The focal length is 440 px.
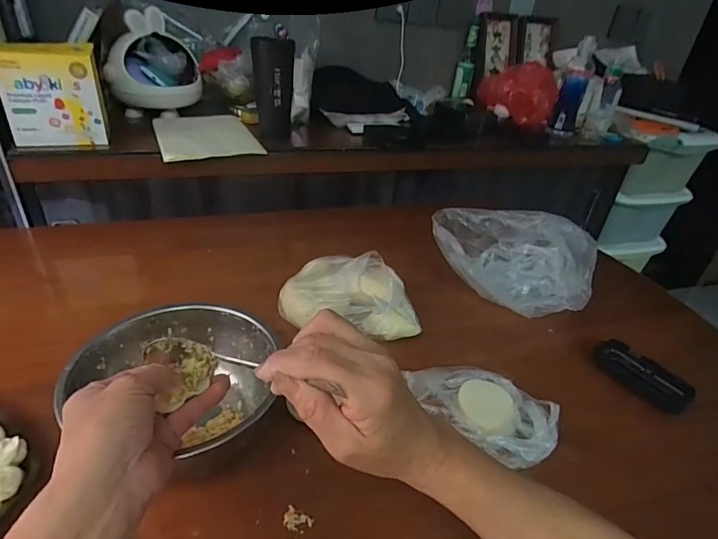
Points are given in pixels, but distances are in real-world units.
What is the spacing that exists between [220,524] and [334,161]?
738 mm

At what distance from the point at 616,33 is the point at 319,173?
1221mm

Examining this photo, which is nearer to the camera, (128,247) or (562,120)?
(128,247)

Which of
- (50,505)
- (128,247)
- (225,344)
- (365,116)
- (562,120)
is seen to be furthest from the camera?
(562,120)

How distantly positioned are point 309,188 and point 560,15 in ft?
3.33

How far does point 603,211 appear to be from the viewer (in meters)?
1.33

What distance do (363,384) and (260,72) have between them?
77.0 cm

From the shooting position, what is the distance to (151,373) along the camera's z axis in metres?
0.31

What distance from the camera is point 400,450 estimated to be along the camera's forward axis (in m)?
0.27

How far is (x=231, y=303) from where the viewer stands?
108.0 centimetres

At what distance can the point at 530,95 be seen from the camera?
1177mm

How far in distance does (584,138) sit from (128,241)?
45.74 inches

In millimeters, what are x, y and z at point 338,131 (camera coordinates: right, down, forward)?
(-49, -328, 1053)

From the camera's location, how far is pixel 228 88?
990 mm

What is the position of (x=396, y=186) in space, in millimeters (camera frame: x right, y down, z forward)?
(89, -198, 1063)

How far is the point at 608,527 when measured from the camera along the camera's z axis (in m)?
0.28

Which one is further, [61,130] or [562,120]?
[562,120]

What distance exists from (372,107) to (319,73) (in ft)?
0.49

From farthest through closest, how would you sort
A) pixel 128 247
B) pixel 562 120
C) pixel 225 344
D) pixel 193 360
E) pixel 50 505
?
pixel 562 120
pixel 128 247
pixel 225 344
pixel 193 360
pixel 50 505

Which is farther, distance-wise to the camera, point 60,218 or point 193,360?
point 60,218

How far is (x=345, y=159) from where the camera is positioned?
96.6cm

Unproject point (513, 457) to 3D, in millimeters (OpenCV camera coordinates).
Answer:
(152, 185, 437)

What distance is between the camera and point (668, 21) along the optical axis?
4.779 ft
